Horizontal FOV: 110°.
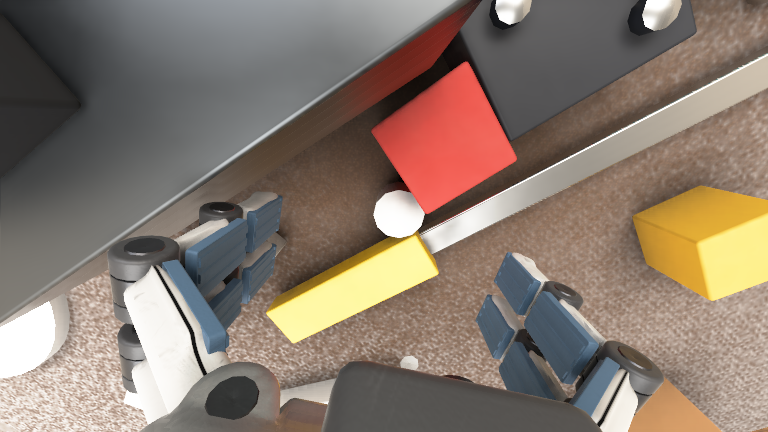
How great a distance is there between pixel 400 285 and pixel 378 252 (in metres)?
0.032

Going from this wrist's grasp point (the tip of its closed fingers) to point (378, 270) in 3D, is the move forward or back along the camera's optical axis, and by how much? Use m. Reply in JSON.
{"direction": "forward", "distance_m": 0.054}

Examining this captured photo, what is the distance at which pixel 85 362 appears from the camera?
283 mm

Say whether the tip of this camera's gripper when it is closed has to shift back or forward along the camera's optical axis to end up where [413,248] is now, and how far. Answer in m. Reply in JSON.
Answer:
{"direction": "forward", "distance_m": 0.047}

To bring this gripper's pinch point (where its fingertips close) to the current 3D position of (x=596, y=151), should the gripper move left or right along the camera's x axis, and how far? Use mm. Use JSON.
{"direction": "right", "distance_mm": 143}

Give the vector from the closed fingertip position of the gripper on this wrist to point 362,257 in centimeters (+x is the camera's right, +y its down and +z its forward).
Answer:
(-1.8, 0.7, 6.0)

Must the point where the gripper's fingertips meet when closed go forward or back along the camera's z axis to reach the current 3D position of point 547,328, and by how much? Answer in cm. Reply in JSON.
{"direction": "back", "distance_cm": 4.4}

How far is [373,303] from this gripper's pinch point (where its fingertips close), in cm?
7.9

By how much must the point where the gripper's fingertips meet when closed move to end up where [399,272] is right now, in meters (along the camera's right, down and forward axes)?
(0.010, 0.017, 0.054)

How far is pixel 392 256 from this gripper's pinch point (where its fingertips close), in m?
0.050

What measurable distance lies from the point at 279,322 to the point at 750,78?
0.361 metres

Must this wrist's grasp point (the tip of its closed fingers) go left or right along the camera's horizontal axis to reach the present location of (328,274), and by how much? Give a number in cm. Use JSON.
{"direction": "left", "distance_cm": 4.6}

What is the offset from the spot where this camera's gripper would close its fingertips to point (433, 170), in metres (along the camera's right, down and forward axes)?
(0.027, -0.051, 0.005)

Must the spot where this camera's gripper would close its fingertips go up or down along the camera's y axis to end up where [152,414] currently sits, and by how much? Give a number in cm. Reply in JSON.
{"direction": "down", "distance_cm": 2.5}

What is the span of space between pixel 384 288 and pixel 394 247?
3.6 centimetres

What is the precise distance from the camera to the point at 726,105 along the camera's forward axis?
17.1 cm

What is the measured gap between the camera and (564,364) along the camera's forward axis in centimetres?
9.3

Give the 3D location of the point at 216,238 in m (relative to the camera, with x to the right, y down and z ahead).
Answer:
(-0.054, 0.007, 0.087)

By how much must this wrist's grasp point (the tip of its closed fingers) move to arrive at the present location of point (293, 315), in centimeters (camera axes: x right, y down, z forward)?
(-7.5, 5.5, 7.1)

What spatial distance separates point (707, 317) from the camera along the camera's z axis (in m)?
0.241
